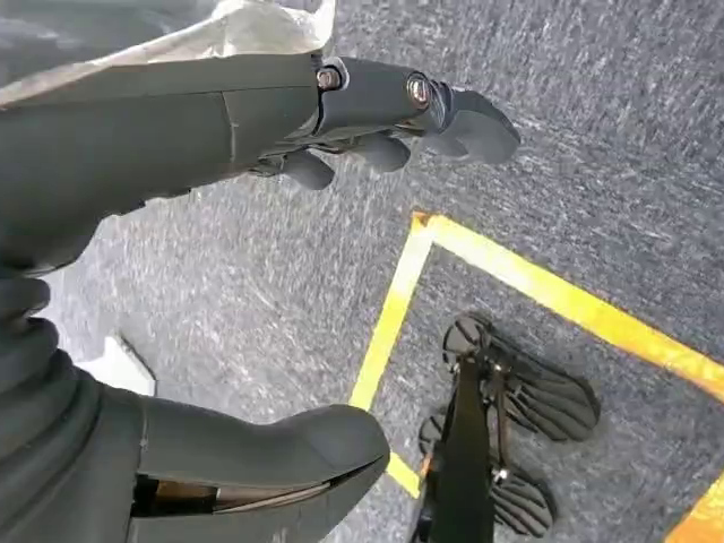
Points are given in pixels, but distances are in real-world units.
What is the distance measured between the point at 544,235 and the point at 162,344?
1.180 meters

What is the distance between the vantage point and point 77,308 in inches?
73.00

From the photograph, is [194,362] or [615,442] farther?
[194,362]

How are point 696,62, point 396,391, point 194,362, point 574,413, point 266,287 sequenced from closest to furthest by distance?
point 696,62 < point 574,413 < point 396,391 < point 266,287 < point 194,362

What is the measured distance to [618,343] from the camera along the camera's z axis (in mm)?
553

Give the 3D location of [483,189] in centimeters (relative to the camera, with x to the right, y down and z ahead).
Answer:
(16.4, -11.0, 64.6)

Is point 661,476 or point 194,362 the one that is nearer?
point 661,476

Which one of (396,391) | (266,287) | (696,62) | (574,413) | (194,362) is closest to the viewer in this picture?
(696,62)

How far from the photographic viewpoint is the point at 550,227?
588mm

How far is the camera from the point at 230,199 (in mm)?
1062

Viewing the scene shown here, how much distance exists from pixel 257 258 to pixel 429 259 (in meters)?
0.448

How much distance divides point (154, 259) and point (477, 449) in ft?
3.782

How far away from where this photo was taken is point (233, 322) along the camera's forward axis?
44.97 inches

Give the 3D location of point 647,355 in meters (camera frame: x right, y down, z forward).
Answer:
(0.324, 0.096, 0.533)

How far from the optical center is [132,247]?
4.726ft

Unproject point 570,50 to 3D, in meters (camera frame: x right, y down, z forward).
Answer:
(0.237, -0.251, 0.538)

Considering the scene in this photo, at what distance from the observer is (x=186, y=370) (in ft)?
4.436

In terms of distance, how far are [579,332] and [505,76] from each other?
331 millimetres

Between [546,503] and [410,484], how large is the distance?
26.9 cm

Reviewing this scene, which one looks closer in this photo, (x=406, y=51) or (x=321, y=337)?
(x=406, y=51)

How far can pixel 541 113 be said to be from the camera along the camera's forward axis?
573mm

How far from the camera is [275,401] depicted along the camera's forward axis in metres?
1.078

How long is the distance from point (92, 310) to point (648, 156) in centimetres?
179.6
